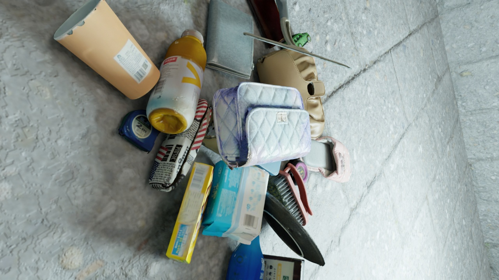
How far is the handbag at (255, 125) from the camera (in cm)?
61.2
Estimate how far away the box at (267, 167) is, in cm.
67.1
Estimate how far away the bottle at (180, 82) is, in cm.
54.9
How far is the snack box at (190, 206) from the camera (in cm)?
54.1
